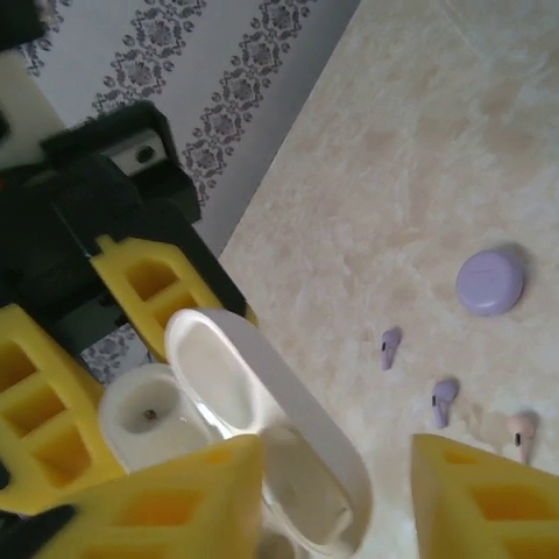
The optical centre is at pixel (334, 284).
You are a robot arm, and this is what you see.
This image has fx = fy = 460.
1. Relative to the point where the closed fingertips meet, find the position of the purple earbud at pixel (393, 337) along the camera axes x forward, y left, z up. Give the answer in inches.
[11.8, -1.9, -0.4]
